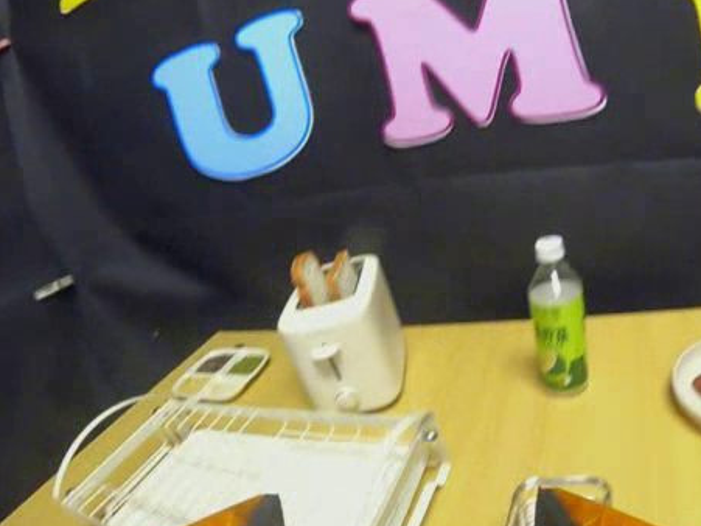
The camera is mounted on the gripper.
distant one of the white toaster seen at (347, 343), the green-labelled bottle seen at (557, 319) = the white toaster
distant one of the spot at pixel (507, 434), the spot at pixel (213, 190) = the spot at pixel (213, 190)
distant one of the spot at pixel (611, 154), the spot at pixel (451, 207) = the spot at pixel (451, 207)
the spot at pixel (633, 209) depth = 69cm
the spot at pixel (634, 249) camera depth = 71cm
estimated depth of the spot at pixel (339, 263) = 68cm
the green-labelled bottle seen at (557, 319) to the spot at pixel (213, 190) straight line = 69cm
